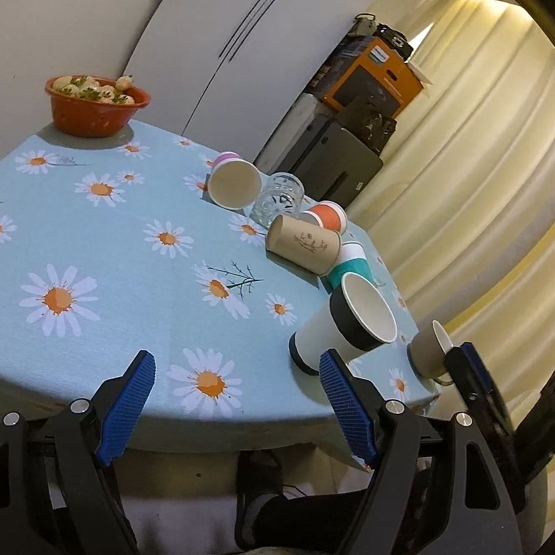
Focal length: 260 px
To get to the spot where the beige mug at (310,245) is, the red bowl at (75,116) should go, by the camera's axes, 32 cm to the right, 19 cm down and 7 cm forward.
In the photo, the teal-sleeved cup appears, relative to the red bowl at (75,116), more to the right.
Considering only the image's vertical axis, the way the teal-sleeved cup lies from the red bowl at (75,116) is down.
